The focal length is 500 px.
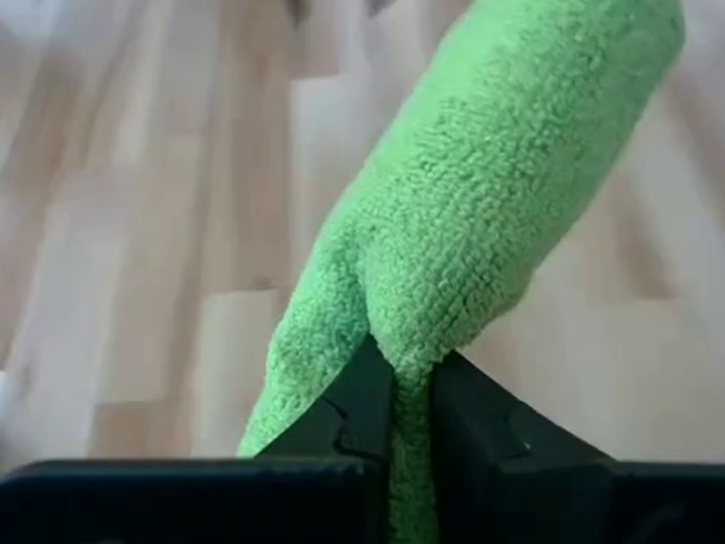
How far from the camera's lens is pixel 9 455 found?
20.3 centimetres

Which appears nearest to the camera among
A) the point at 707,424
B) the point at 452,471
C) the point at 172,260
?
the point at 452,471

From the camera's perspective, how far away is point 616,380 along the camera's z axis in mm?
212

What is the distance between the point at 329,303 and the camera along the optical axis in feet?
0.34

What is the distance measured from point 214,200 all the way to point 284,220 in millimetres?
41

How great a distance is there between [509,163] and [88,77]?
31.1 cm

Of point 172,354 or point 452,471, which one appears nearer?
point 452,471

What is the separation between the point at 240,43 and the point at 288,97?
6.0 cm

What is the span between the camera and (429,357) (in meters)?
0.09

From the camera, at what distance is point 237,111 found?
29.3 cm

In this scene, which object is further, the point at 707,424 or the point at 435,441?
the point at 707,424

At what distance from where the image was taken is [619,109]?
0.10 meters

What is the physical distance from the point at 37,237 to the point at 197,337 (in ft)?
0.35

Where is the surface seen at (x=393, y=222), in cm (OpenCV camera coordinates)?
(0.6, -1.0, 9.6)

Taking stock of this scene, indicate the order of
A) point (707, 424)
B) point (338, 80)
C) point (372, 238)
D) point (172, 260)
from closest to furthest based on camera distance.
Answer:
point (372, 238), point (707, 424), point (172, 260), point (338, 80)

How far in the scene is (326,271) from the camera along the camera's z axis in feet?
0.34

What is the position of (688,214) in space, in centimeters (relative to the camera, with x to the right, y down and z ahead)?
(16.7, -3.0, 25.1)

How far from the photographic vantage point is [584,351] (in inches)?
8.58

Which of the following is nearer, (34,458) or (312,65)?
(34,458)

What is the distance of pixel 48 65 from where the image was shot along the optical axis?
31.6cm

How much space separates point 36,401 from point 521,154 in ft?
0.73

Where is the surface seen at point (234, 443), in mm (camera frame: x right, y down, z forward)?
(-52, 70, 203)

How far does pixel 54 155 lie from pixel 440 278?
0.28 metres
